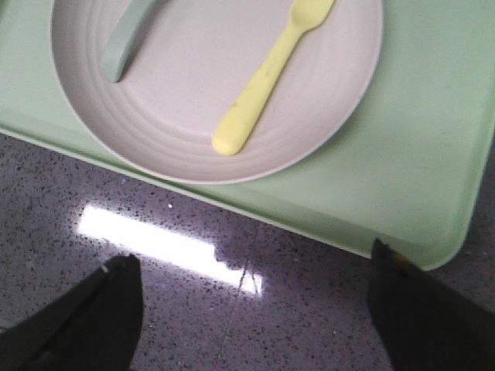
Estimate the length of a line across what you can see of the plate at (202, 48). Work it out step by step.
True size ≈ 19.8 cm
Edges: (63, 91), (364, 91)
Apparent size = 364 - 63 = 301 px
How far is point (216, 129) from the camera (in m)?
0.274
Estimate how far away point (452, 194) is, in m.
0.257
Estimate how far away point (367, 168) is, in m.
0.264
